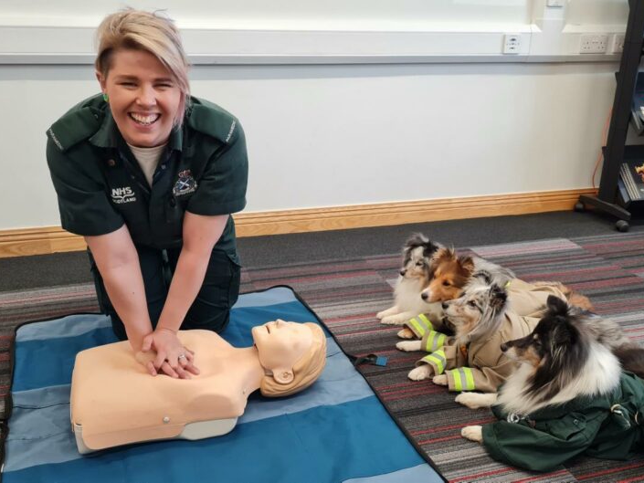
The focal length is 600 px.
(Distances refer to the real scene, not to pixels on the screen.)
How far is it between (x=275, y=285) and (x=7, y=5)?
5.82ft

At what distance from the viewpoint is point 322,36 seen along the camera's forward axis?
124 inches

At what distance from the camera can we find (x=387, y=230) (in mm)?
3567

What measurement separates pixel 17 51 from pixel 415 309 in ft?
7.07

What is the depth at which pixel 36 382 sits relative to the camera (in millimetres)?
2000

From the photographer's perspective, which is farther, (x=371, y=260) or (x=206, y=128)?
(x=371, y=260)

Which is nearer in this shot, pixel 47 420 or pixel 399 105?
pixel 47 420

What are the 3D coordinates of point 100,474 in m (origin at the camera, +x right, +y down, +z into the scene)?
(-0.59, 0.62, 1.62)

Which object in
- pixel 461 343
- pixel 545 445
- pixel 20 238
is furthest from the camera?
pixel 20 238

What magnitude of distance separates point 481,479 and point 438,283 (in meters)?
0.75

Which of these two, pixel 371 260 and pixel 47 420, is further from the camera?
pixel 371 260

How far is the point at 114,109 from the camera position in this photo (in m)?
1.55

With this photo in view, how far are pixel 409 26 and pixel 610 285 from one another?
1729mm

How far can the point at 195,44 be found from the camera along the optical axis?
118 inches

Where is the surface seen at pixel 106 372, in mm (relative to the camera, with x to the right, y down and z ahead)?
(-612, 371, 1722)

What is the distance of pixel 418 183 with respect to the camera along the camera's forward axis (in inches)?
143

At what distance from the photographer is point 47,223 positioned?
3.14m

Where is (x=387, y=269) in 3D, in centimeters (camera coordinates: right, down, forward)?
(33, 14, 303)

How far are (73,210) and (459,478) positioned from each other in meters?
1.32

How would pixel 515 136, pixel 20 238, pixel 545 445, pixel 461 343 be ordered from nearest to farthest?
pixel 545 445
pixel 461 343
pixel 20 238
pixel 515 136

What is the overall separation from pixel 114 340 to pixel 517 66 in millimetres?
2719

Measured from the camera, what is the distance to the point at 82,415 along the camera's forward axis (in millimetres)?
1621

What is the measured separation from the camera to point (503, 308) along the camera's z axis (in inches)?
75.7
